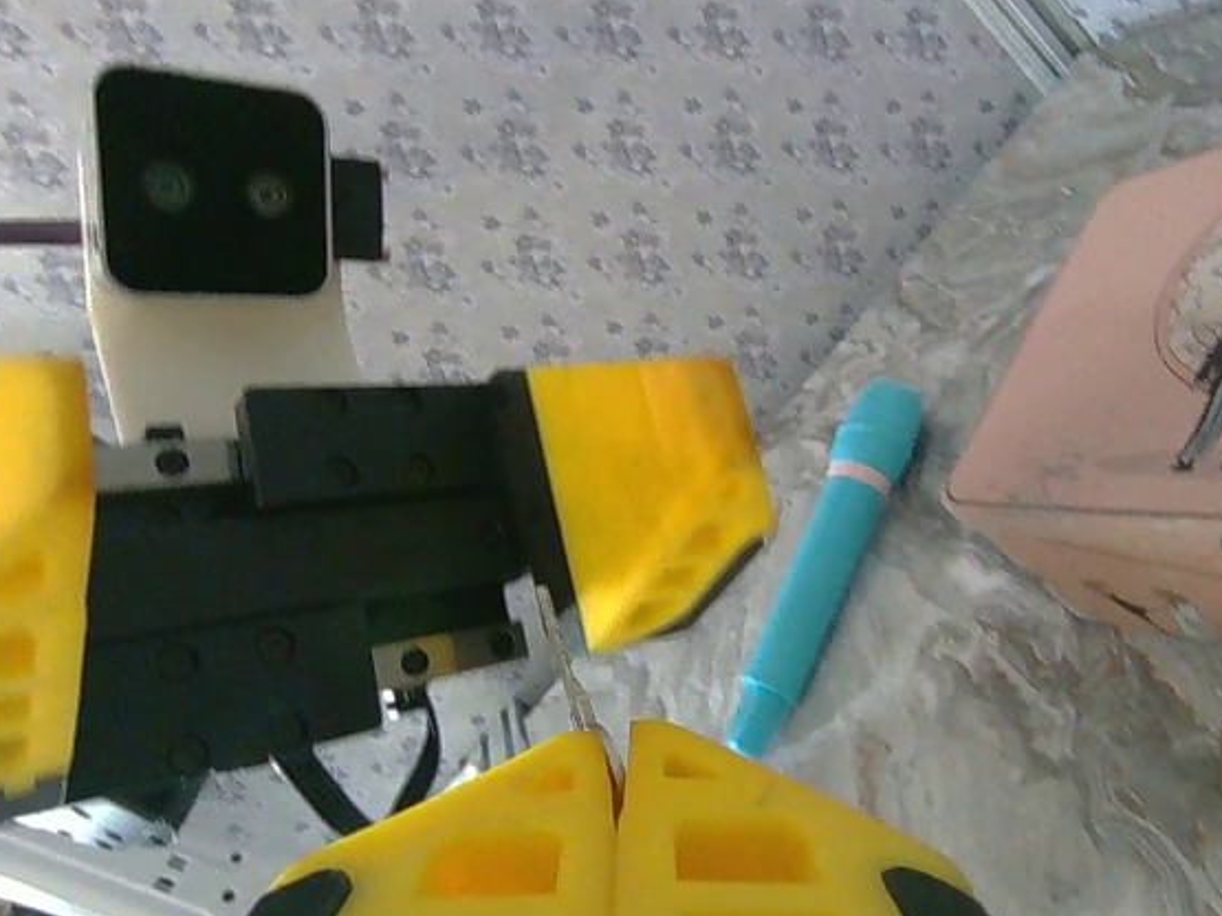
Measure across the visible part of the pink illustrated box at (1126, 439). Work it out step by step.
Actual span ≈ 19.2 cm
Opposite edges: (1126, 179), (1126, 628)
Span in the image = 628 − 179 = 449 px
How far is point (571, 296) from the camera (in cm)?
70.1
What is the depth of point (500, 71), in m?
0.652
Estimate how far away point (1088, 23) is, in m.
0.681
